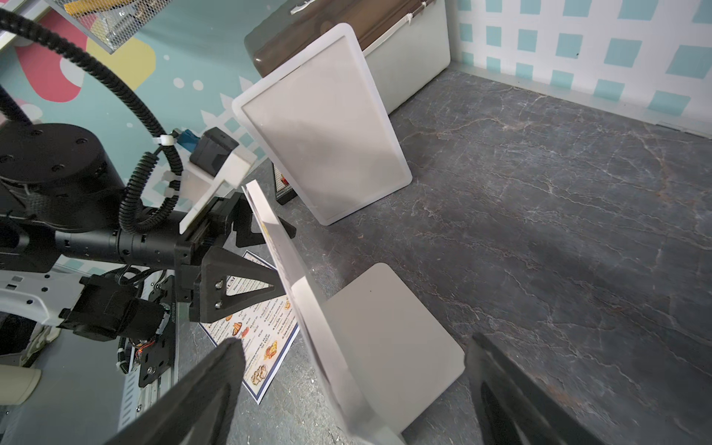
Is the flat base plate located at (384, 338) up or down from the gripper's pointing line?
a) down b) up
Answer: a
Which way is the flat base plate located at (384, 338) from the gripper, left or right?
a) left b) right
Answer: b
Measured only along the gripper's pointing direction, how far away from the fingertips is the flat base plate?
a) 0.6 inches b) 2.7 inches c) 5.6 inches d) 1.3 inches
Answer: c
